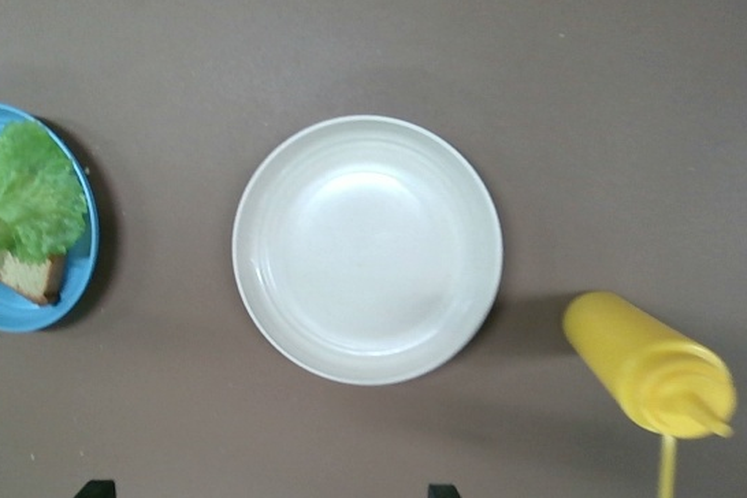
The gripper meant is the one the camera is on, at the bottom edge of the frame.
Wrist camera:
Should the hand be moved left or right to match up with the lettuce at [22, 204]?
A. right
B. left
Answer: B
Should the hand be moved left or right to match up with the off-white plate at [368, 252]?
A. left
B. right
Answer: B
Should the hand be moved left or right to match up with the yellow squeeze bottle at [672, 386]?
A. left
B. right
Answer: B
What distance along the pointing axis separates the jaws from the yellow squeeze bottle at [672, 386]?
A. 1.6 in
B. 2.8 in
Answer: B
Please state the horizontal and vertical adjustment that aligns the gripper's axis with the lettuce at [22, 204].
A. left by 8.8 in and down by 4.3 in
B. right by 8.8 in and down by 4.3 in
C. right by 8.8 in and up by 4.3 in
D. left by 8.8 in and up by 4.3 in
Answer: D
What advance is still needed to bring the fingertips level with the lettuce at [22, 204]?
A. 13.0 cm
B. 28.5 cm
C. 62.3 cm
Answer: B
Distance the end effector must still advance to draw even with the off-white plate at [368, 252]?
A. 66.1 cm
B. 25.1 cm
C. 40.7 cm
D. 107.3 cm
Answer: B
